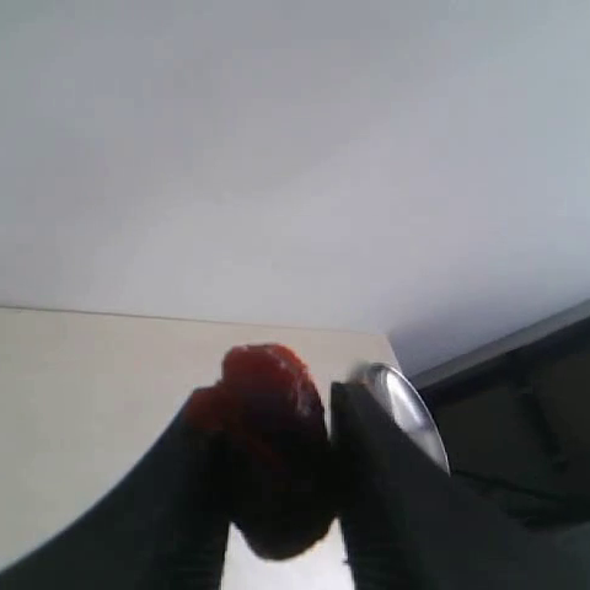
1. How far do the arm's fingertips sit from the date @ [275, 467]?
~0.6 inches.
